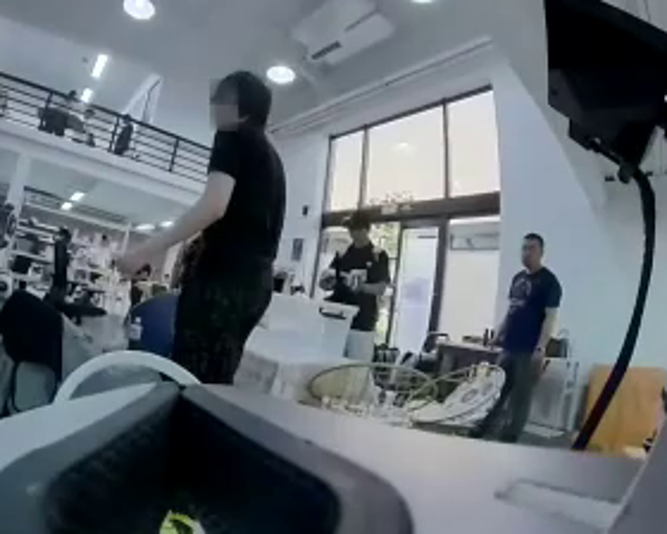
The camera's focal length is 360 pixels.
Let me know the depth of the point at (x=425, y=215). It's roughly 5.86 m from the lens.
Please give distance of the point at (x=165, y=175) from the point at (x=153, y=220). 0.94 m
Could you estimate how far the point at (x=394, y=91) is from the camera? Around 6.07 m.
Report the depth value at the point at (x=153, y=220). Close to 5.95 m.
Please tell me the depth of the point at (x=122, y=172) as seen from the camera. Close to 5.02 m.
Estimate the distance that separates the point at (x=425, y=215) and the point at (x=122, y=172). Best guess: 4.90 m.
